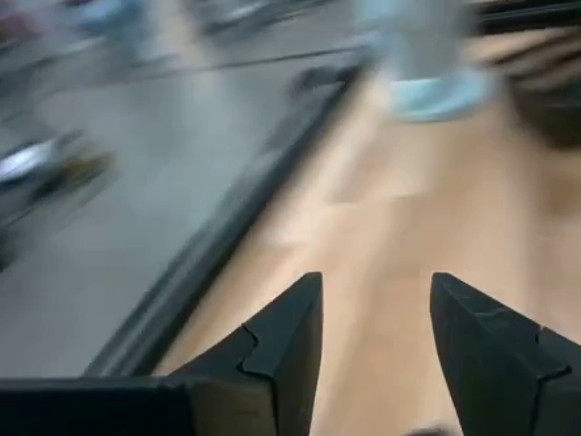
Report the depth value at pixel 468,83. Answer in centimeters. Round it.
42 cm

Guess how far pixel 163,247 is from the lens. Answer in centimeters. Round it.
194 cm

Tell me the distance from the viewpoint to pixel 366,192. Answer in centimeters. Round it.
38 cm

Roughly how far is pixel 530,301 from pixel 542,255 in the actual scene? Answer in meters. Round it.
0.04 m

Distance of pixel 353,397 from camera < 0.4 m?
yep

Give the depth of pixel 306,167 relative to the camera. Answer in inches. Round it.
17 in

